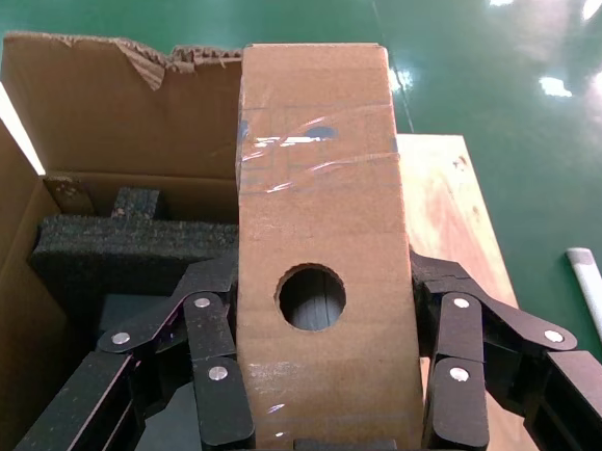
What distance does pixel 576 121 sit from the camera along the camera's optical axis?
1.92 m

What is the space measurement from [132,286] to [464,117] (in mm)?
1674

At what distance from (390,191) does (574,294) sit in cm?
166.1

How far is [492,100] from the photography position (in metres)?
1.90

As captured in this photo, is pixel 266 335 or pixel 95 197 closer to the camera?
pixel 266 335

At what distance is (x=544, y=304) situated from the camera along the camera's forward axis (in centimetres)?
147.0

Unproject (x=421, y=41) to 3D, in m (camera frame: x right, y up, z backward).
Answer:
(0.526, 0.807, -2.009)

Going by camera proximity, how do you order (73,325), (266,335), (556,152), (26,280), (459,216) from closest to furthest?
(266,335), (26,280), (73,325), (459,216), (556,152)

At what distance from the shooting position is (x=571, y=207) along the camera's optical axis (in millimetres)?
1706

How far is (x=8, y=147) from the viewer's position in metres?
0.38

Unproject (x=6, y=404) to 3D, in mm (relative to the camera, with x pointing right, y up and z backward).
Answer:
(-251, -153, -373)

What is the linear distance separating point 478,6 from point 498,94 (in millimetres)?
545

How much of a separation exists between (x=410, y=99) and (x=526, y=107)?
510 mm

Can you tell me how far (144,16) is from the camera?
5.235 feet

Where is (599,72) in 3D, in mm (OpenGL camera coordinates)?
(1347, 692, -2076)

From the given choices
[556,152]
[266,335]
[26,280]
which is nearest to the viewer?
[266,335]

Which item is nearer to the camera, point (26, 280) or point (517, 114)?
point (26, 280)

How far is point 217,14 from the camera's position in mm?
1659

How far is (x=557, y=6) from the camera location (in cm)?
225.0

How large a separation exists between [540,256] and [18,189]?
1.61 meters

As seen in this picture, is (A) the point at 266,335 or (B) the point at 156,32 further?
(B) the point at 156,32

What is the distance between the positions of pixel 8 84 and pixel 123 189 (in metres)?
0.13

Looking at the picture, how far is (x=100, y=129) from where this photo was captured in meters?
0.40
